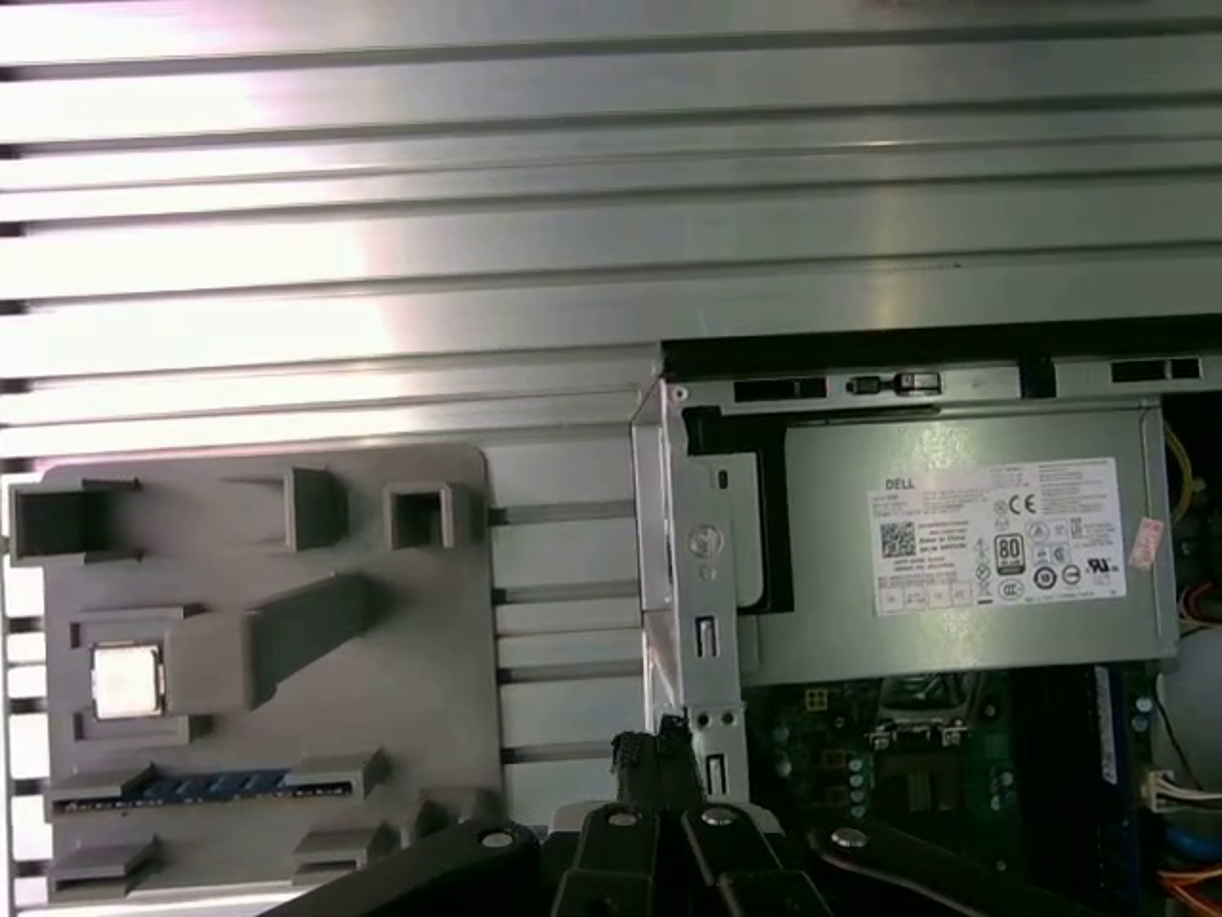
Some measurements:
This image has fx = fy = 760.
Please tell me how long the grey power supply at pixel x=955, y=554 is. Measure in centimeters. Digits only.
11.3

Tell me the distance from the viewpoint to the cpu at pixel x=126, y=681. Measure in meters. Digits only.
0.355

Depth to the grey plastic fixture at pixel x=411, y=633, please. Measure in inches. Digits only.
14.7

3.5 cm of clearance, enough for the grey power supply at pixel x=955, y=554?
nope

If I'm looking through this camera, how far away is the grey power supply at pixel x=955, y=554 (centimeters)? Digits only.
22.7

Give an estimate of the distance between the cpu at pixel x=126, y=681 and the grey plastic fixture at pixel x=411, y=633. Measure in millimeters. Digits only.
134

